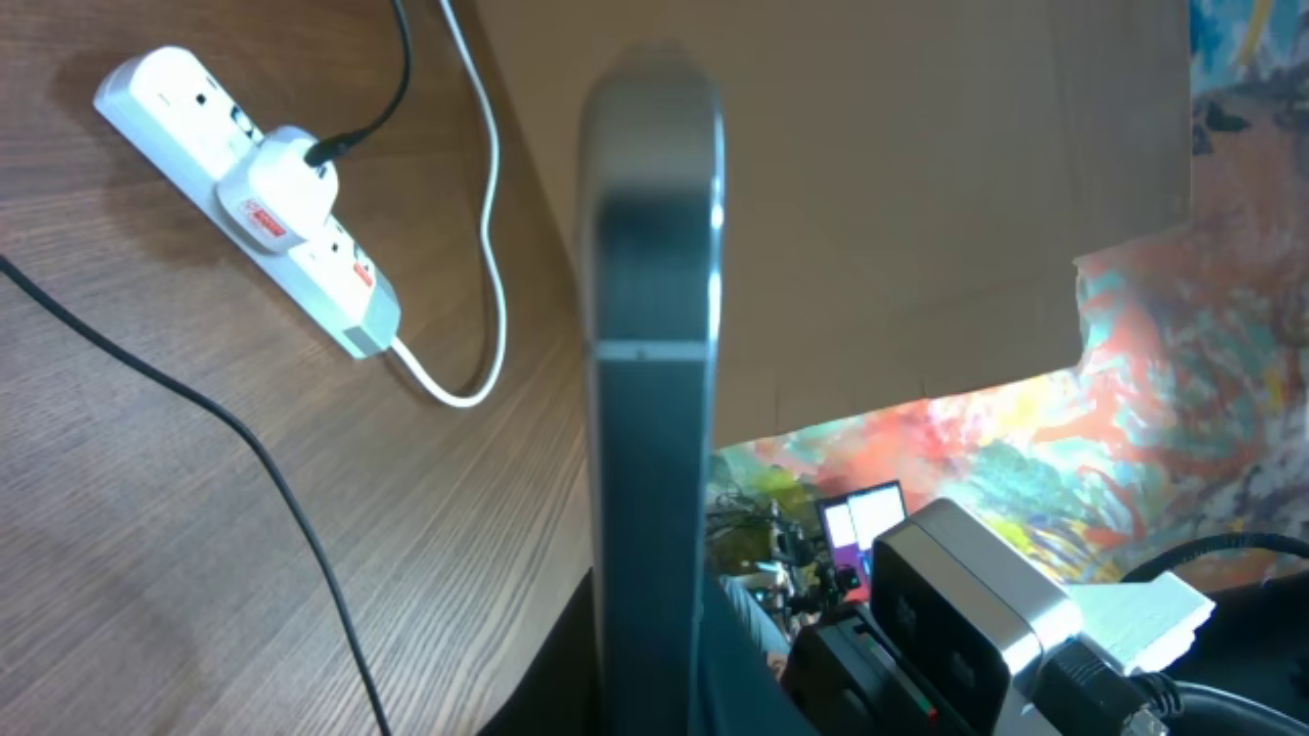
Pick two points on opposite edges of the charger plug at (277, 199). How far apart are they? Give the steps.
Physical size ≈ 4.8 cm
Edge pixels: (245, 229), (311, 168)
Apparent size = √((311 - 245)² + (229 - 168)²) = 90 px
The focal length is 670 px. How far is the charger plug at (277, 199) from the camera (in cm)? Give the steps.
Distance from the camera = focal length · physical size / apparent size = 670 · 4.8 / 90 = 35.7 cm
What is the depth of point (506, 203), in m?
0.769
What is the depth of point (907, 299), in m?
0.899
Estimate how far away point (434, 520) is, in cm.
50.0
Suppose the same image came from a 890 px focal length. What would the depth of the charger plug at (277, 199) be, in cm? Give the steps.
Distance from the camera = focal length · physical size / apparent size = 890 · 4.8 / 90 = 47.5 cm
